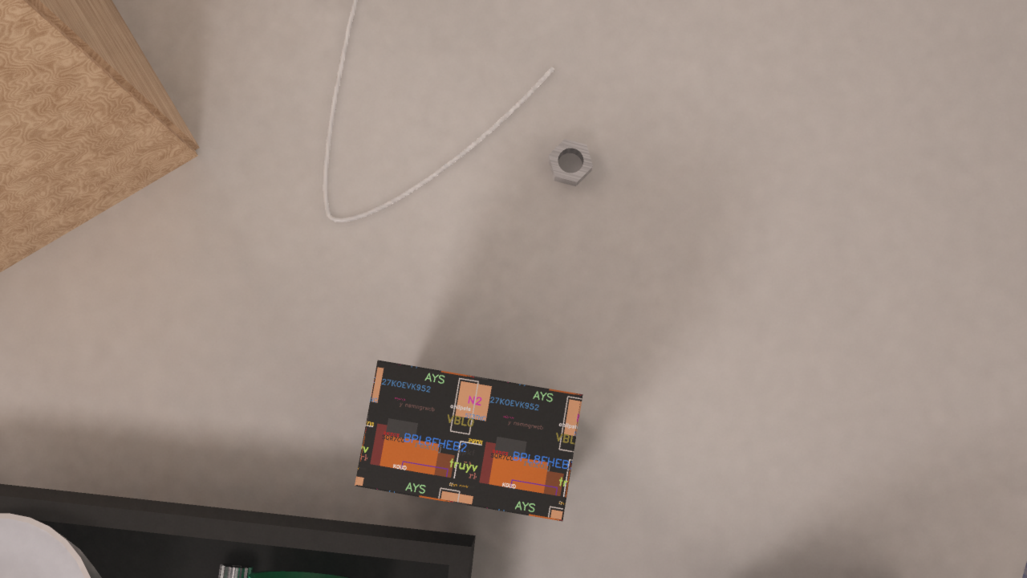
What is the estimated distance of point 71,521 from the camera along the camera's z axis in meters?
0.653

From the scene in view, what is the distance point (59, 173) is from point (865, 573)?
1.793ft

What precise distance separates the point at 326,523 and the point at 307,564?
42 mm

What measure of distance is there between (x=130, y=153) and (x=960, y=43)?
54.2cm

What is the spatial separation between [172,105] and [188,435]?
0.703ft

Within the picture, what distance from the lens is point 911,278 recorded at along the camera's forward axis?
747 mm

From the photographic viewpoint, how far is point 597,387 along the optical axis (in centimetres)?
73.8

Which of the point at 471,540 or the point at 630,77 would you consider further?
the point at 630,77

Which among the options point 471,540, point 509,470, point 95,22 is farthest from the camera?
point 471,540

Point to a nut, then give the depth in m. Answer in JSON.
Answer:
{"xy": [574, 149], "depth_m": 0.747}

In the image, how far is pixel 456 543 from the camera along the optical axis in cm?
66.4

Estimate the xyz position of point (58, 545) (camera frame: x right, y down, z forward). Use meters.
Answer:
(-0.262, 0.148, 0.660)

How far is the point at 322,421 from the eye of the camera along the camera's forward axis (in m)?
0.735

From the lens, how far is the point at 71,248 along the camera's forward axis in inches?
29.50

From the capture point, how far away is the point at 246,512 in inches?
28.13

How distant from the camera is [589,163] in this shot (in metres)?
0.743

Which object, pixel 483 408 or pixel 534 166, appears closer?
pixel 483 408

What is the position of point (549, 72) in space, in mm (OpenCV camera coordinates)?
(24, -144, 761)
